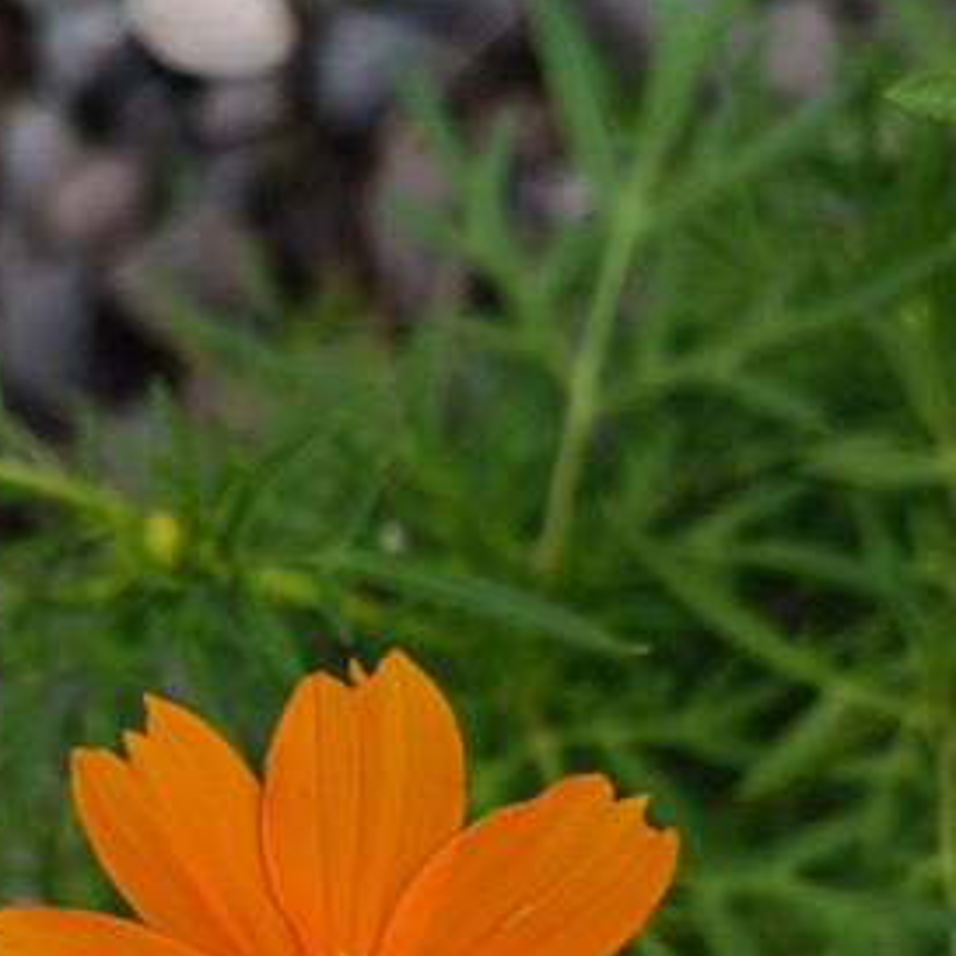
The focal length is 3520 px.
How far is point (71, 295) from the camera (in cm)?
80.8
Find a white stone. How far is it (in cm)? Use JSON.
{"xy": [211, 8], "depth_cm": 80.0}
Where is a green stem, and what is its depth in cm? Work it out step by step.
Pixel: (590, 376)
Opposite edges: (544, 572), (639, 176)
Apparent size = √((639 - 544)² + (572 - 176)²) = 407 px
Physical size ≈ 6.5 cm
Distance = focal length × physical size / apparent size = 3520 × 6.5 / 407 = 56.2 cm
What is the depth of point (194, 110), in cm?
81.3
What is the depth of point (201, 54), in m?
0.80
